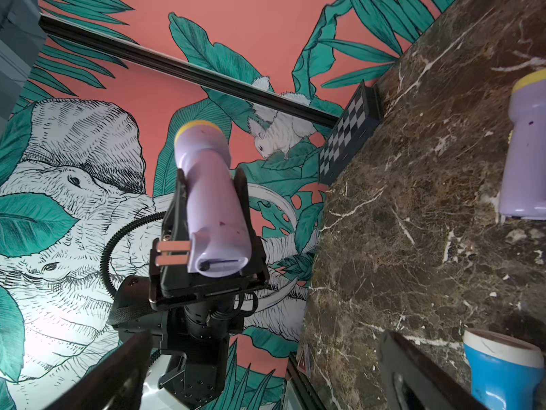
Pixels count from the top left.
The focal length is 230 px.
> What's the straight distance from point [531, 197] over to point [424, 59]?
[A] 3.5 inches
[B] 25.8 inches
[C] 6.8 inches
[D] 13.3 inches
D
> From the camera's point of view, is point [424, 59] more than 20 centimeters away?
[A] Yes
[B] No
A
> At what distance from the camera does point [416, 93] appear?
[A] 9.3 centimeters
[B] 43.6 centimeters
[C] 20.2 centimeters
B
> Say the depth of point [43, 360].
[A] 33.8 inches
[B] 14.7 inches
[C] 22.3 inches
C
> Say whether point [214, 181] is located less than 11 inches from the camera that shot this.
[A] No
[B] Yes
B
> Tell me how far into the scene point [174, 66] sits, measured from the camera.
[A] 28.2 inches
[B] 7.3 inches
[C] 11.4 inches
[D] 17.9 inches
A
